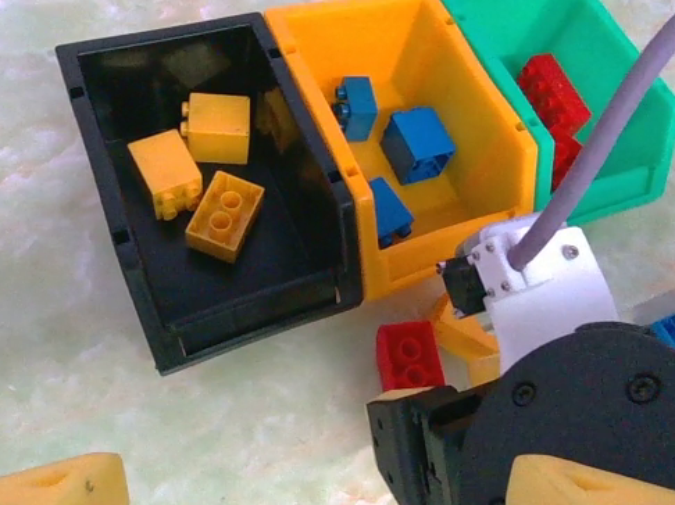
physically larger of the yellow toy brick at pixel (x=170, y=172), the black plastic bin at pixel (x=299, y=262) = black plastic bin
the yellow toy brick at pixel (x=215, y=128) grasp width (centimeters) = 4.3
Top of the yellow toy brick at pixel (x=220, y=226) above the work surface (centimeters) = 2.6
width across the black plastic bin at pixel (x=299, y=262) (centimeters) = 11.8
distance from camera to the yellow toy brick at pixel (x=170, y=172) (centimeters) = 32.4
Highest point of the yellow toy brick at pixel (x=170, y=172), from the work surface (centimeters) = 3.5
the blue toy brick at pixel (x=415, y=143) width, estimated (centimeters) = 4.5
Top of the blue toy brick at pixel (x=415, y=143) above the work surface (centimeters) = 3.6
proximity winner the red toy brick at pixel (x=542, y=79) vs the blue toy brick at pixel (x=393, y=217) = blue toy brick
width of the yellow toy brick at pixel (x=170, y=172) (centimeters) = 3.1
